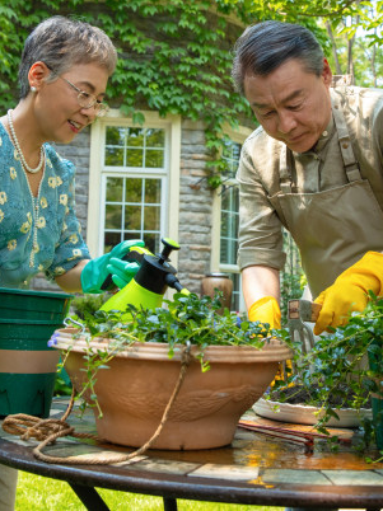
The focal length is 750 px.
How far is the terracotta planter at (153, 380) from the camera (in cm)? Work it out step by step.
Opposite edges: (54, 343), (291, 356)
Physical size ≈ 37.0 cm
Size in pixels = sqrt((291 - 54)^2 + (356 - 343)^2) = 237 px
Distance from the camera = focal length * physical size / size in pixels = 750 * 37.0 / 237 = 117.1 cm
